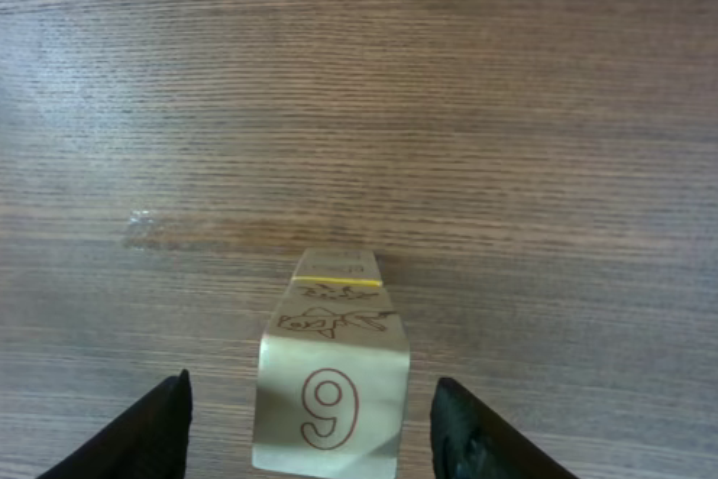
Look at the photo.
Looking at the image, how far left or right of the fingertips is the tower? Right: 5mm
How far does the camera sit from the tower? 93mm
